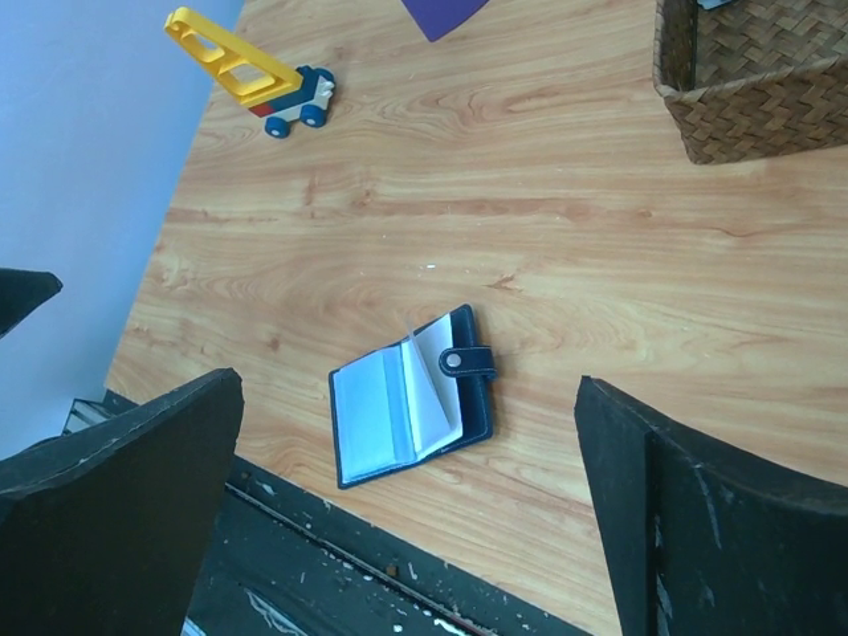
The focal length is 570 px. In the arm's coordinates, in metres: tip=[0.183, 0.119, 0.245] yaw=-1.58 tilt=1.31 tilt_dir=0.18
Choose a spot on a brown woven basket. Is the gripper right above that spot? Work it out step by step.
Brown woven basket: pixel (787, 76)
Spot straight below the gripper: (658, 465)
Offset right in the picture ≈ 0.107 m
Offset up in the picture ≈ 0.168 m
Picture right, in the arm's axes = (cos(yaw), sin(yaw)) = (cos(-1.58), sin(-1.58)) = (-0.009, -1.000)
Picture up, in the arm's axes = (-sin(yaw), cos(yaw)) = (1.000, -0.009)
Move = offset right * picture right + offset up * picture up = 0.107 * (-0.009, -1.000) + 0.168 * (1.000, -0.009) = (0.167, -0.109) m
Goal = tip + move = (0.183, 0.119) + (0.167, -0.109) = (0.350, 0.010) m
Length of the move = sqrt(0.167^2 + (-0.109)^2) = 0.199 m
Lined up (within 0.02 m)? 0.199 >= 0.02, so no
